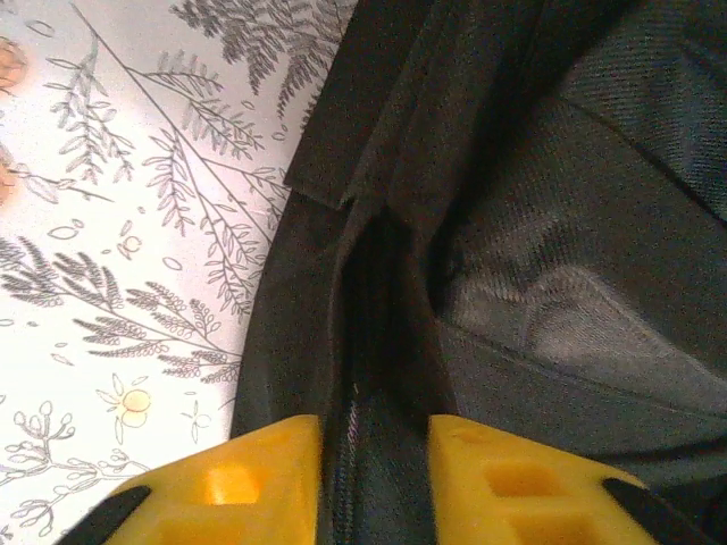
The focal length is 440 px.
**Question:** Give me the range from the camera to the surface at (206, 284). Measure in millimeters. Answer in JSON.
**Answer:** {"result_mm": 187}

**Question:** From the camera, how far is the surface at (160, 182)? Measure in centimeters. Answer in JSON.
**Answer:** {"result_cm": 17.3}

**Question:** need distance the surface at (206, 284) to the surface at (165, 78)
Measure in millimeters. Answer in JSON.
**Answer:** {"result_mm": 82}

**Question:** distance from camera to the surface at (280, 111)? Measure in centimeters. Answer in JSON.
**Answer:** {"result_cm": 18.3}

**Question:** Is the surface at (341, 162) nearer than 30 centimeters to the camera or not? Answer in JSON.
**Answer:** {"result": true}

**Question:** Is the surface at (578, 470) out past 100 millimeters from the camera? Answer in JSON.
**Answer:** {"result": false}

